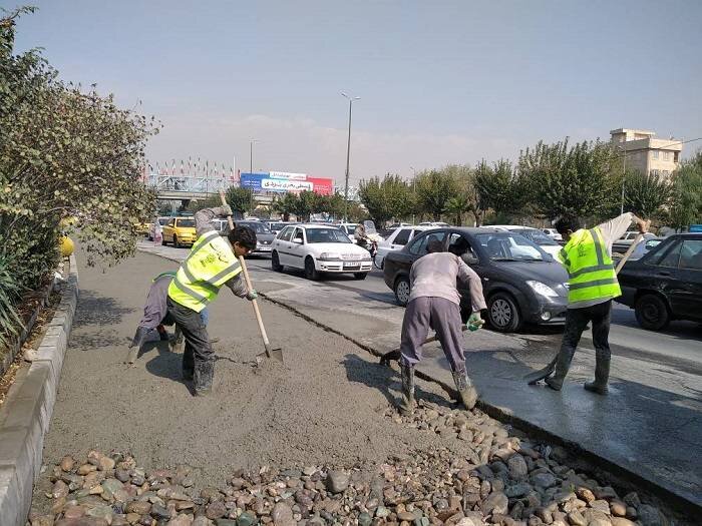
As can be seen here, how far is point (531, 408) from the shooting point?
4762mm

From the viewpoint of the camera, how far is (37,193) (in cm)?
561

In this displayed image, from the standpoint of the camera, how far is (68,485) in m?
3.72

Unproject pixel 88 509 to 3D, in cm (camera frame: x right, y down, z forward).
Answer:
(-163, 153, 346)

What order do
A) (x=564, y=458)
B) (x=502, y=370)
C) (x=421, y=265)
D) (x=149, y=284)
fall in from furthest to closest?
(x=149, y=284) > (x=502, y=370) > (x=421, y=265) > (x=564, y=458)

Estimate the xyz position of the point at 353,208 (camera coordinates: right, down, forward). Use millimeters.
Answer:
(291, -6279, 64750)

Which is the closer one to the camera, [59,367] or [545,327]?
[59,367]

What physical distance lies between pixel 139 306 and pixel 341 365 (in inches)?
196

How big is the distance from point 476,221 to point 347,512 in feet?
130

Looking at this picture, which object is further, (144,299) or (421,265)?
(144,299)

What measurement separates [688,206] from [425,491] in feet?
122

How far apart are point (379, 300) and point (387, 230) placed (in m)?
21.0

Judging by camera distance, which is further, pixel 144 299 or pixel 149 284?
pixel 149 284

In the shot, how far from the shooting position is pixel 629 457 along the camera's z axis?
3.79 m

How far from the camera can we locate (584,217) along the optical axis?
32.1 meters

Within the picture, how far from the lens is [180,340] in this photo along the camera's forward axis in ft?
21.2

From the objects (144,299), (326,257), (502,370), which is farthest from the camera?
(326,257)

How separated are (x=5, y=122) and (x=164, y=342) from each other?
2937mm

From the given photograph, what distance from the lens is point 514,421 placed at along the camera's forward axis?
14.9ft

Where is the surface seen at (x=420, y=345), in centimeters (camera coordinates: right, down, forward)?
(59, 69, 469)

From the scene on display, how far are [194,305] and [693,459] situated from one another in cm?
403

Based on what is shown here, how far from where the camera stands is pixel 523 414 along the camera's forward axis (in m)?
4.61

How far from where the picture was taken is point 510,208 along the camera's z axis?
127 feet
